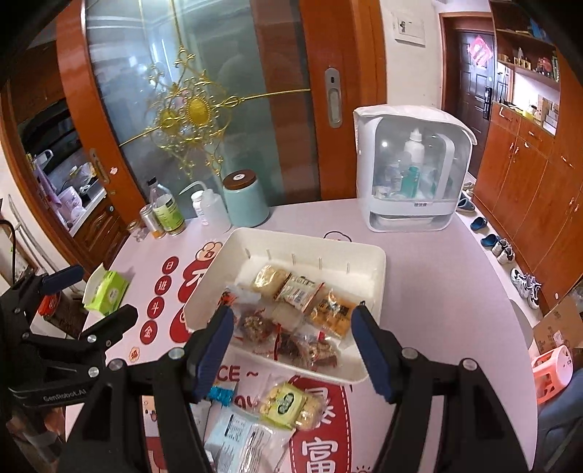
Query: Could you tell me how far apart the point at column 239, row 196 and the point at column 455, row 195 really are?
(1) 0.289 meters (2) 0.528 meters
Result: 2
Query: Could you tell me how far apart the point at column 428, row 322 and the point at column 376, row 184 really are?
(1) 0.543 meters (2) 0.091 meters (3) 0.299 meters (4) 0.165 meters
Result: 3
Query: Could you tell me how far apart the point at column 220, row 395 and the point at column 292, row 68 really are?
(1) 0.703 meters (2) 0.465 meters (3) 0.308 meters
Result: 1
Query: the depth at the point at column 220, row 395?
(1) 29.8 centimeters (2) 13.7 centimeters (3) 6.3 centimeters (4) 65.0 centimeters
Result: 1
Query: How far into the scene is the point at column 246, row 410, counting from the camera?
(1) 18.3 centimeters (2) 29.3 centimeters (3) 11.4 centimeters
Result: 2
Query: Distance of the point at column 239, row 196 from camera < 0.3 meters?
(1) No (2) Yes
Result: 1
